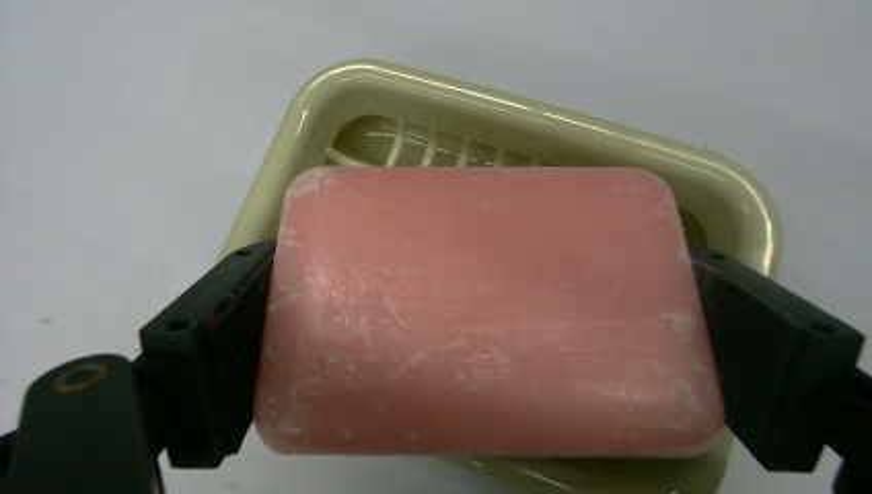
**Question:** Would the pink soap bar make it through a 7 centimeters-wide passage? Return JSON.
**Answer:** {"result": true}

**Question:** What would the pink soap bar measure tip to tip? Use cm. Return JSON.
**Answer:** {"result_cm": 7.1}

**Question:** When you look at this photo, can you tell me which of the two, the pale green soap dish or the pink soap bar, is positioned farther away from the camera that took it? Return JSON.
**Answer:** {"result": "pale green soap dish"}

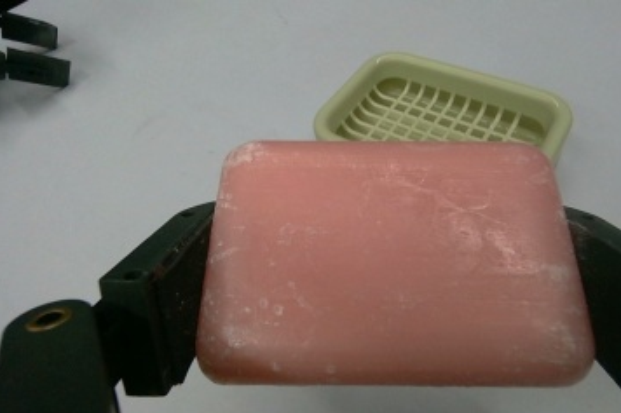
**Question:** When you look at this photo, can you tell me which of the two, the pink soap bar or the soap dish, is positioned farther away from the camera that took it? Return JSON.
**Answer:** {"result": "soap dish"}

